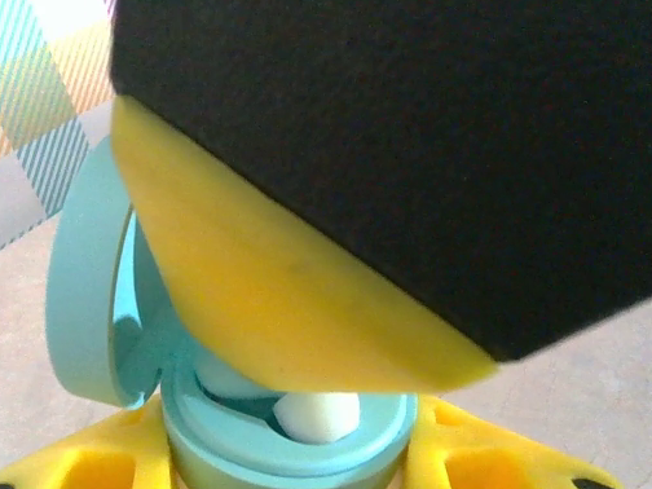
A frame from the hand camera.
Along the camera's viewing axis, the spot at column 189, row 101 is 0.034 meters out.
For the spot at column 60, row 471 versus the spot at column 23, row 272, closer to the camera is the spot at column 60, row 471.
The spot at column 217, row 412 is at a depth of 0.071 meters.
